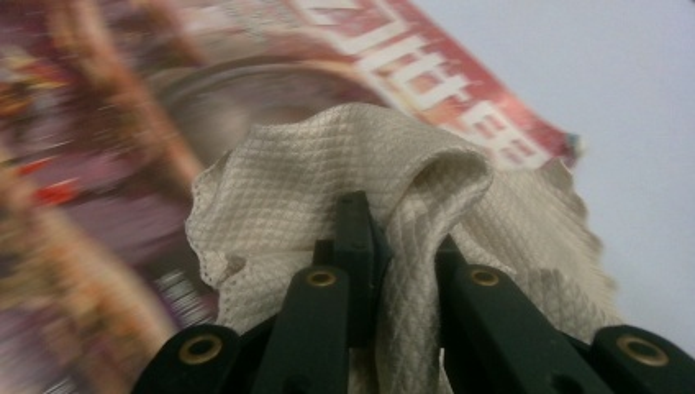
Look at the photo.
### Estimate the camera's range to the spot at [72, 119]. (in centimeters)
11.5cm.

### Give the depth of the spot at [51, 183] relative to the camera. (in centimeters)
10.6cm.

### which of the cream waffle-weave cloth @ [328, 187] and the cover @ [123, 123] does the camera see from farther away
The cover.

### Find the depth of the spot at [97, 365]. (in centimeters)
8.9cm.

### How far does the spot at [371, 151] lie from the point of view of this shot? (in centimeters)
9.4cm.

